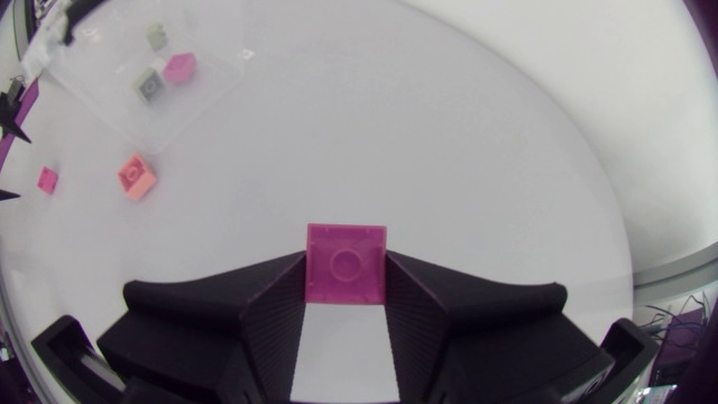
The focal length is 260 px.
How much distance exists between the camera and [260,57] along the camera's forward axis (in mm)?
261

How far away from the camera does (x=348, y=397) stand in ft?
0.491

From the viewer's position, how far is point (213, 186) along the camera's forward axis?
0.199 meters

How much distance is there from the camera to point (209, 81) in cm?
20.5

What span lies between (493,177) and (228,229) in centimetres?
25.7

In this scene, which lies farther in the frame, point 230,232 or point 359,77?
point 359,77

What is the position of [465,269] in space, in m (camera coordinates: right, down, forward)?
(0.101, 0.070, 0.198)

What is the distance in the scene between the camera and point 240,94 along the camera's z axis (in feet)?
0.780

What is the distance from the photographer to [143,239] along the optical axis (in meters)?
0.172

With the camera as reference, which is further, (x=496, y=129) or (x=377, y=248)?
(x=496, y=129)

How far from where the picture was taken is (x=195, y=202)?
0.630 ft

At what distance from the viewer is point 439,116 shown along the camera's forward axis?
257 mm

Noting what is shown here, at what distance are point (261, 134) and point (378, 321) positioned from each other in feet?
0.623

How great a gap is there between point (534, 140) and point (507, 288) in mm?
317

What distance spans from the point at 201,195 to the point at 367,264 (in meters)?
0.169

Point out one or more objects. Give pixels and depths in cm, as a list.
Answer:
- small pinkish-red brick [346, 253]: 9.7 cm

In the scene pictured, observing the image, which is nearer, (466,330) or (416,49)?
(466,330)

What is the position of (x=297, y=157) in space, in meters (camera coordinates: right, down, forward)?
(-0.044, -0.027, 0.219)
